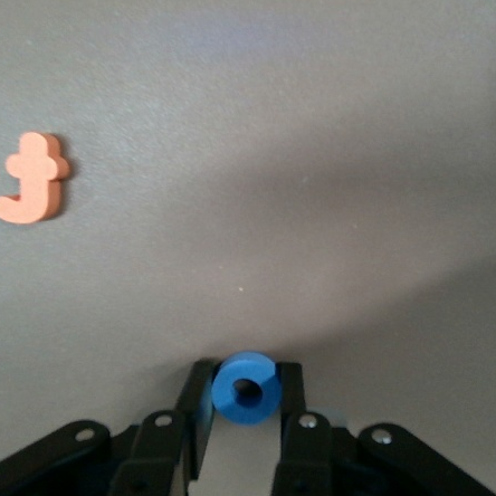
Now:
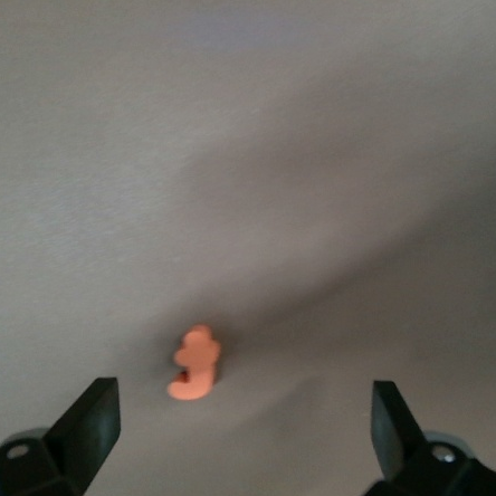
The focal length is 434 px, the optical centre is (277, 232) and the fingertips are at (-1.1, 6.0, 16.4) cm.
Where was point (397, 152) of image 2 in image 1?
out of view
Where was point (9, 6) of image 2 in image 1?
out of view
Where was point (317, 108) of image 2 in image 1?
out of view
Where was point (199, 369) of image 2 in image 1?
[33, 184]
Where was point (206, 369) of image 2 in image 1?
[41, 186]
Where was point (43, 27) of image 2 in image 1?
out of view
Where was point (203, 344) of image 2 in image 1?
[41, 150]
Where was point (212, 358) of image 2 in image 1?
[52, 174]
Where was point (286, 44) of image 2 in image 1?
out of view
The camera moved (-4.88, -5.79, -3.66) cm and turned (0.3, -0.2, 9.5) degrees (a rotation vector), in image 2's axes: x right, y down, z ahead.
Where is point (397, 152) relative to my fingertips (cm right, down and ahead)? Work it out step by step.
Match in image 1: out of view, so can't triangulate
Depth ≈ 17.3 cm
Right of the camera = (x − centre x) × depth / focal length = (397 − 277) × 17.3 / 434 = 4.8 cm
Down from the camera = (y − centre y) × depth / focal length = (152 − 232) × 17.3 / 434 = -3.2 cm
Offset = (right, down, depth) − fingertips = (4.8, -3.2, 17.3) − (-1.1, 6.0, 16.4) = (5.9, -9.2, 0.9) cm
Is that point where the fingertips would close? no
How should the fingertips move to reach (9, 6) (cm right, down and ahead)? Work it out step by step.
Match in image 1: out of view, so can't triangulate
Depth ≈ 16.7 cm
Right of the camera ≈ -10.5 cm
Down from the camera ≈ -8.9 cm
Offset = (right, down, depth) − fingertips = (-10.5, -8.9, 16.7) − (-1.1, 6.0, 16.4) = (-9.4, -14.9, 0.3) cm
Is that point where the fingertips would close? no
